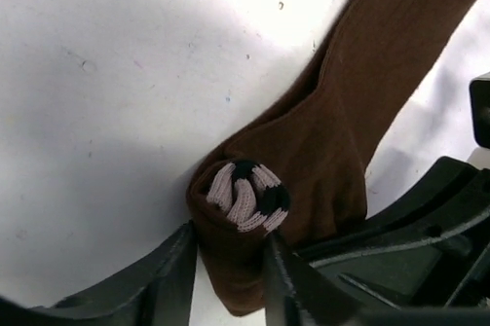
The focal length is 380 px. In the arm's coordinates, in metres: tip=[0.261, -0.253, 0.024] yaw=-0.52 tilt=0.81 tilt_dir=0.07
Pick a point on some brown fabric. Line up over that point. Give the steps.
Brown fabric: at (318, 137)
Going straight down, the gripper lands at: (228, 233)
Offset right in the image ≈ 0.058 m
Offset up in the image ≈ 0.026 m
Image right, in the arm's axes = (cos(yaw), sin(yaw)) = (cos(-0.52), sin(-0.52)) = (0.868, -0.497)
Image up, in the arm's axes = (-sin(yaw), cos(yaw)) = (0.497, 0.868)
Move = offset right · image right + offset up · image up = 0.058 · (0.868, -0.497) + 0.026 · (0.497, 0.868) = (0.063, -0.006) m
Target = tip + move = (0.261, -0.253) + (0.063, -0.006) = (0.324, -0.259) m
Length of the move = √(0.063² + (-0.006)²) = 0.063 m
Already lined up (within 0.02 m)? 0.063 ≥ 0.02, so no
